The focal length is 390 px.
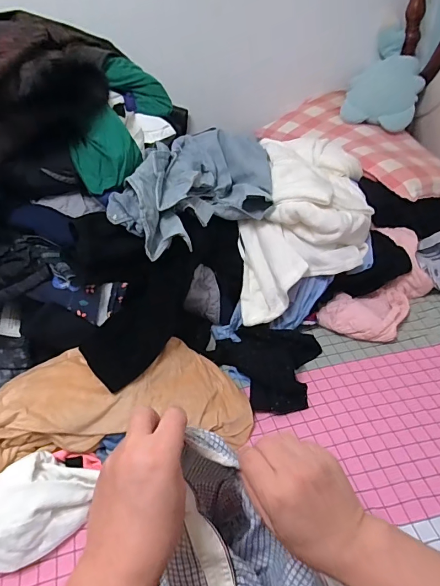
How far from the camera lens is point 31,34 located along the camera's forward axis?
908mm

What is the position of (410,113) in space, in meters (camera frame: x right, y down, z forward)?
(0.685, -0.645, 1.417)

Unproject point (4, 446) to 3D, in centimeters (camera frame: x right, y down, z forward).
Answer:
(-38.0, 27.1, 69.3)

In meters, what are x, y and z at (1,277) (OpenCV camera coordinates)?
(-0.446, -0.031, 0.806)

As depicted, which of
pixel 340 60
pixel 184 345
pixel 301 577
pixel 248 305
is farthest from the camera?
pixel 340 60

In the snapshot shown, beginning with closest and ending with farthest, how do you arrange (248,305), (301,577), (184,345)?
1. (301,577)
2. (184,345)
3. (248,305)

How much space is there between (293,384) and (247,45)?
1.467 metres

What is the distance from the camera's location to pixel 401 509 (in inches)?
26.28

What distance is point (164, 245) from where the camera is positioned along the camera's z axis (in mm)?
802

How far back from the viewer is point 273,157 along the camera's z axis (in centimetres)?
111.8

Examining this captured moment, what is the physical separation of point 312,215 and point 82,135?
1.742 feet

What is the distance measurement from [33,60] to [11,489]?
0.881 metres

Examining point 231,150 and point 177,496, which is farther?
point 231,150

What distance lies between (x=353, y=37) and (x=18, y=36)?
1203 mm

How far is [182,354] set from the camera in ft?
2.780

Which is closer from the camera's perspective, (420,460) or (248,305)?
(420,460)

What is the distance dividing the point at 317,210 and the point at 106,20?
1.418 m

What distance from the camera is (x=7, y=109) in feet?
2.448

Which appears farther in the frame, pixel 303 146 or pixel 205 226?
pixel 303 146

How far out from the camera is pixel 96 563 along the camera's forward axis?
288 mm

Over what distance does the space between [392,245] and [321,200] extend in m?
0.270

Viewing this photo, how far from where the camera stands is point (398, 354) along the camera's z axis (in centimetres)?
94.5

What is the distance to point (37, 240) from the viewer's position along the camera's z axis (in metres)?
0.855
